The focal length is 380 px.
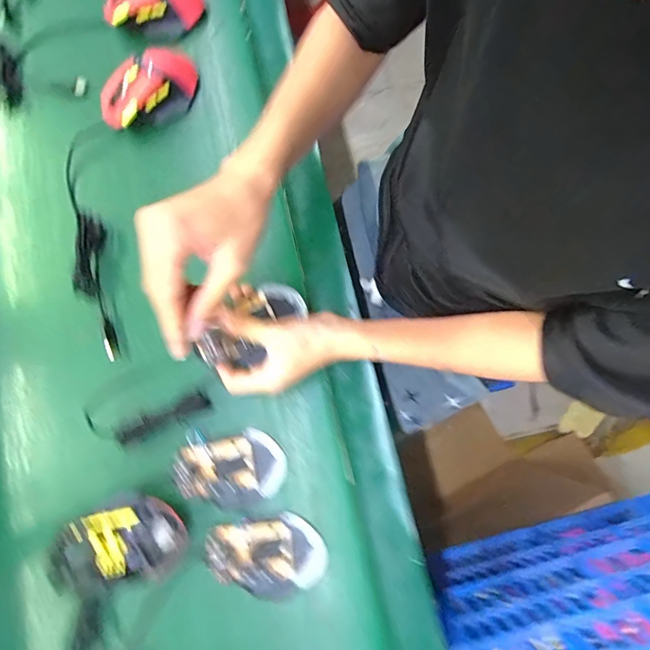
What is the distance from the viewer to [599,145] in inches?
9.97

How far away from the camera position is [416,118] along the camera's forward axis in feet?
1.43

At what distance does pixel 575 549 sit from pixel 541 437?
0.55 m

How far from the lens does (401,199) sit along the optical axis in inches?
16.23

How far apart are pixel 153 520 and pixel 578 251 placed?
0.44m

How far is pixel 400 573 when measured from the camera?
1.219 ft

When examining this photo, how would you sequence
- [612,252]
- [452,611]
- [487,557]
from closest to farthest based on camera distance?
[612,252], [452,611], [487,557]

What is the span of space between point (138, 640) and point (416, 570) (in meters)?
0.28

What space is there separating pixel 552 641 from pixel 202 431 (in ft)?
1.46

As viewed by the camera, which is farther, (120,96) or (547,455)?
(547,455)

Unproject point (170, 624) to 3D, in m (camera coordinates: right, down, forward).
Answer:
(-0.156, 0.302, 0.389)

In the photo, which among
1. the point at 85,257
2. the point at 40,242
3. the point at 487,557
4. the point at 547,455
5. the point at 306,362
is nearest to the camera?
the point at 306,362

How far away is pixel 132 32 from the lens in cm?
48.4

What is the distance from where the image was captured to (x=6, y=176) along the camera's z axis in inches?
22.02

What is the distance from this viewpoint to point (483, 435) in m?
1.10

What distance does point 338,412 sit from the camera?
395 mm

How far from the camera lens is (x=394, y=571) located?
0.37m

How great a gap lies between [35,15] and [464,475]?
125.5 cm

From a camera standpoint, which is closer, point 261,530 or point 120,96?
point 261,530

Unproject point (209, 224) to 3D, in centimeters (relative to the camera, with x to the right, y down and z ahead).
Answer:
(-7.8, -6.8, 25.9)

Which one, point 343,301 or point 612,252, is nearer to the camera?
point 612,252

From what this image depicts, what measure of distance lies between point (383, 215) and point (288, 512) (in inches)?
13.86

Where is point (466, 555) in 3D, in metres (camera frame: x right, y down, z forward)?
(0.236, 0.387, 0.645)
